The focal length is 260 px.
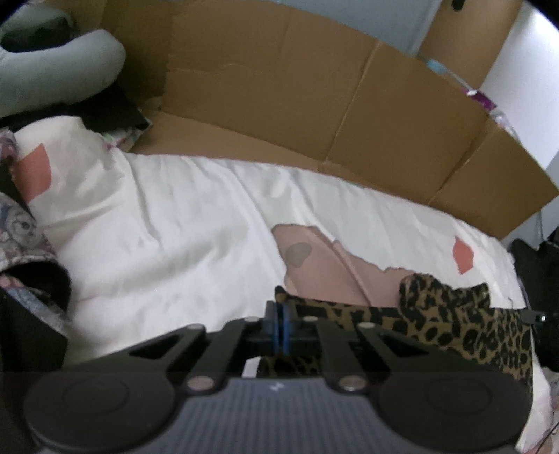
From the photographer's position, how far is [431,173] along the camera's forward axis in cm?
35.8

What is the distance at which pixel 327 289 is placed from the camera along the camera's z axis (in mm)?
220

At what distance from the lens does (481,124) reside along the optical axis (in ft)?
0.874

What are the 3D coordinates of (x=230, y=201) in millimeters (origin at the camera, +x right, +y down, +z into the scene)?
(-48, -40, 245)

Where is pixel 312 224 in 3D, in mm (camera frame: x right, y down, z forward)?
(33, -18, 260)

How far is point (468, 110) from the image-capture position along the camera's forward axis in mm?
263

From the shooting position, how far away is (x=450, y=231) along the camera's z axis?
35.8 centimetres

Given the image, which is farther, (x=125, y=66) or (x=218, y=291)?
(x=125, y=66)

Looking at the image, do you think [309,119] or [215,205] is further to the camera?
[309,119]

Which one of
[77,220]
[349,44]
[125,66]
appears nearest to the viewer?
[77,220]

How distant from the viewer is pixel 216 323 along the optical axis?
17.5 cm

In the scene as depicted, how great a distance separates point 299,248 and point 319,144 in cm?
21.3

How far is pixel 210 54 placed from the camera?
0.959 ft

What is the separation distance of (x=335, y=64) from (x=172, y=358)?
0.365 meters

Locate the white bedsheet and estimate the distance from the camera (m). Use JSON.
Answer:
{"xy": [175, 238], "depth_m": 0.205}

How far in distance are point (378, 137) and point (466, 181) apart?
0.573 ft

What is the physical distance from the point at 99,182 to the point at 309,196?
229 millimetres

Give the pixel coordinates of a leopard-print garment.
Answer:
(465, 328)

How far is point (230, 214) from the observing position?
23.6 cm
